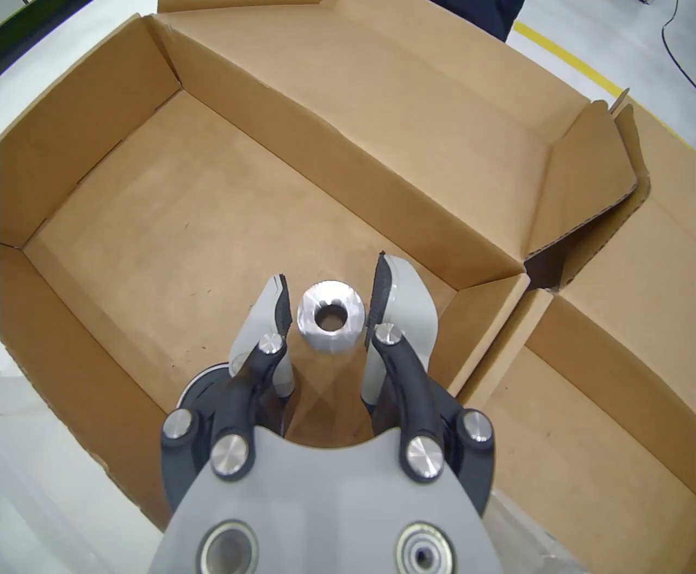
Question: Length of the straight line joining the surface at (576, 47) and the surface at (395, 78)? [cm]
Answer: 160.7 centimetres.

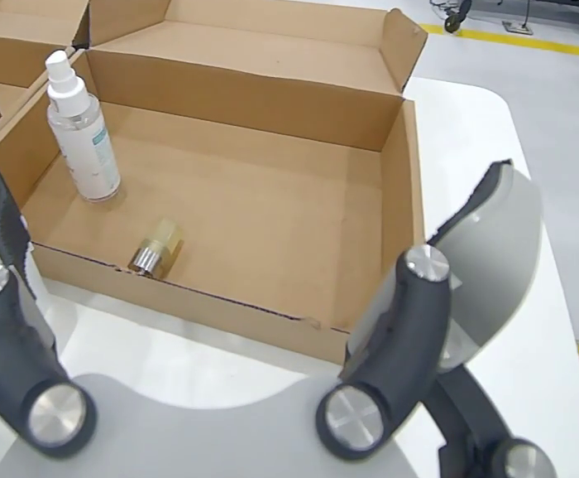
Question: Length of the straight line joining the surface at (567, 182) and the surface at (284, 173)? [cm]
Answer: 122.2 centimetres.

